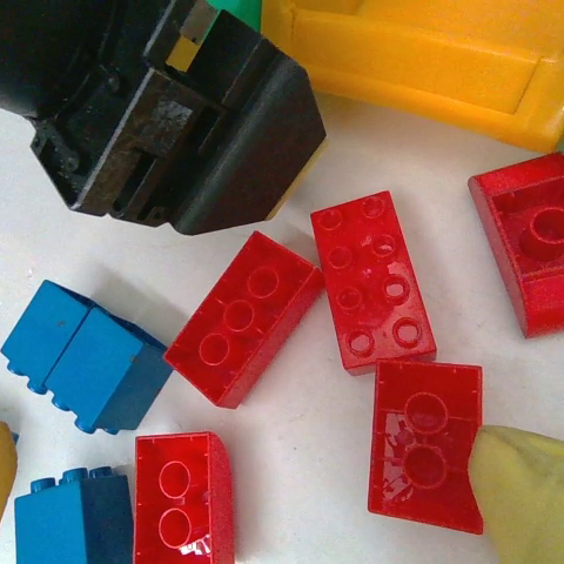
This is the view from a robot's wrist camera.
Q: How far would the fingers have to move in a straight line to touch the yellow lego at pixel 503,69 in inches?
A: About 5.8 inches.
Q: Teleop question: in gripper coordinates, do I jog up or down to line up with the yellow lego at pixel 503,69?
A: Up.
